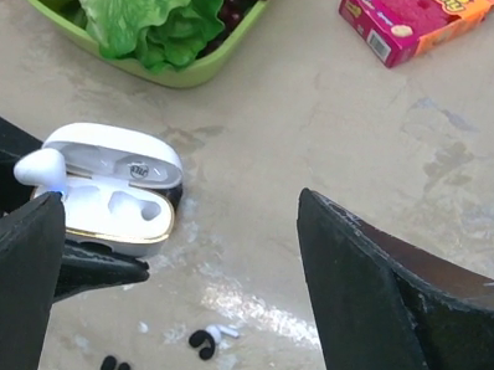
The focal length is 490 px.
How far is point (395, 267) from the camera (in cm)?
8.5
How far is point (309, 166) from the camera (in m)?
0.529
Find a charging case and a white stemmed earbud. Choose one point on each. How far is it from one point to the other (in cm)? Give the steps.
Charging case: at (122, 171), depth ≈ 18.7 cm
White stemmed earbud: at (42, 169), depth ≈ 17.2 cm
Difference in the image plane ≈ 2.6 cm
Depth difference = 18.7 - 17.2 = 1.5 cm
Distance = sqrt(difference in the image plane^2 + depth difference^2) = sqrt(2.6^2 + 1.5^2) = 3.0 cm
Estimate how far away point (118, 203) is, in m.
0.183
